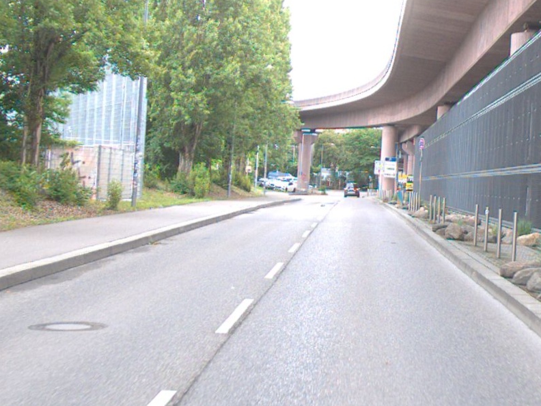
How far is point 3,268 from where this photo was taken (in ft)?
52.3

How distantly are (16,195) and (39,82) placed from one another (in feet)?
11.9

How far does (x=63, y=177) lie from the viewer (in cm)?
3609

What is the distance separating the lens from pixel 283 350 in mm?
10155

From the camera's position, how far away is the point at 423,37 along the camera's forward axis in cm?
7133

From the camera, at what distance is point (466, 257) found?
68.3ft

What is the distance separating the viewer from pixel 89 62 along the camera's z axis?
127ft

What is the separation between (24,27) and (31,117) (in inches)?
104

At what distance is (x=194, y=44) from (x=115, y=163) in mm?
17165

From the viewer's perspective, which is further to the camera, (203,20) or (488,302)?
(203,20)

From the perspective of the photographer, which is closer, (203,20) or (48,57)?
(48,57)

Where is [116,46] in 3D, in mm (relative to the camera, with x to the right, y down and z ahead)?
(-4504, -4390, 32937)

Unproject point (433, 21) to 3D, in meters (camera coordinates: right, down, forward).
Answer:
(9.42, -10.02, 63.25)

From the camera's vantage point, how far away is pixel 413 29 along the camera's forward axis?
2680 inches

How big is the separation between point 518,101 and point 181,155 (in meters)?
31.0

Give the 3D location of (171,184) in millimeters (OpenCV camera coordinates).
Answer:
(-5635, -1023, 64519)

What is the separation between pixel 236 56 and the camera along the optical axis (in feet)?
204

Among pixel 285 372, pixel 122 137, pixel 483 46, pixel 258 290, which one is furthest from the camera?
pixel 483 46

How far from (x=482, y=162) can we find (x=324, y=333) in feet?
124

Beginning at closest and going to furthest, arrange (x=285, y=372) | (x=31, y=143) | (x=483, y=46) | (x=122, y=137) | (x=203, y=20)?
(x=285, y=372), (x=31, y=143), (x=122, y=137), (x=483, y=46), (x=203, y=20)

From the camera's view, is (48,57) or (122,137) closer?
(48,57)

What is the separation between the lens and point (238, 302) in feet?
45.6

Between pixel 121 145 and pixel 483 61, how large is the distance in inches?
798
